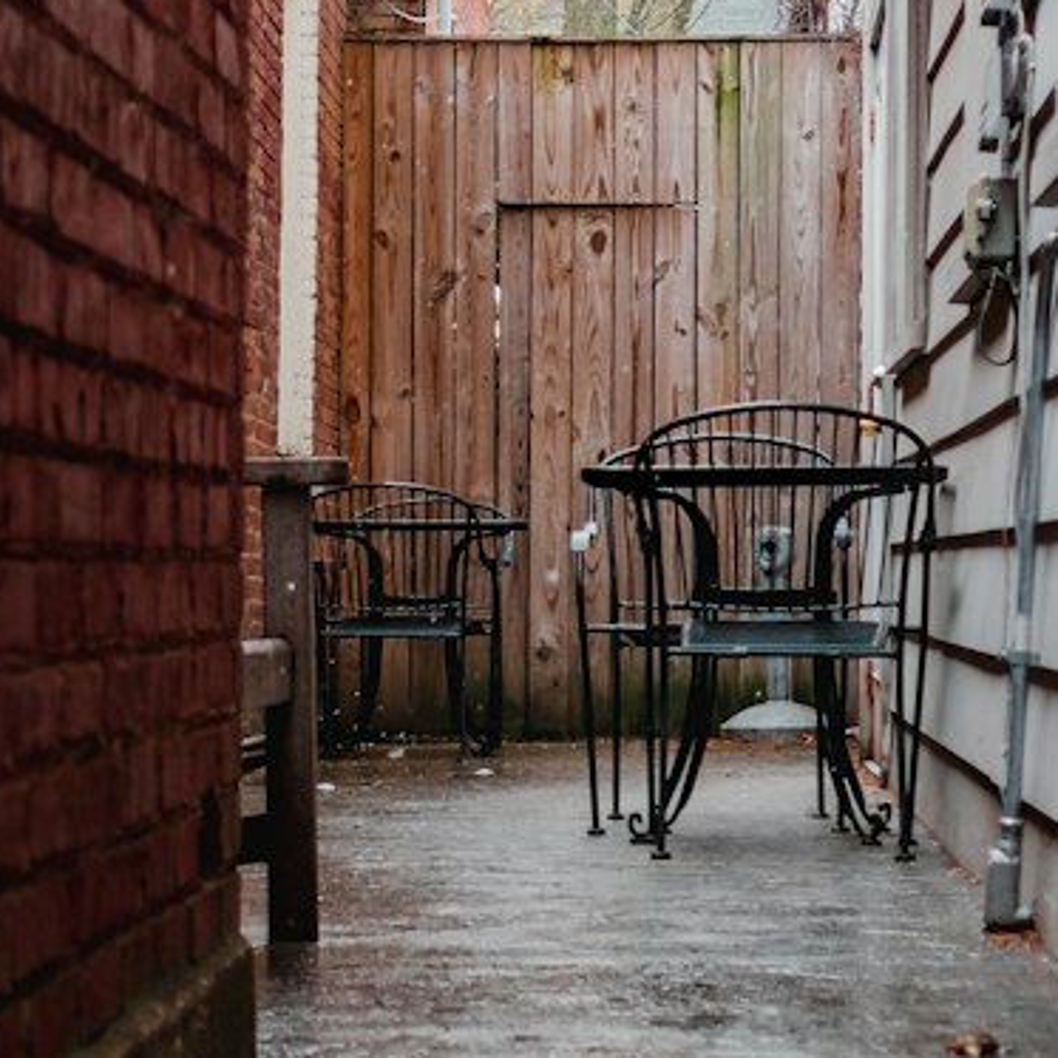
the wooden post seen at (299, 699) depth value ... 14.1 ft
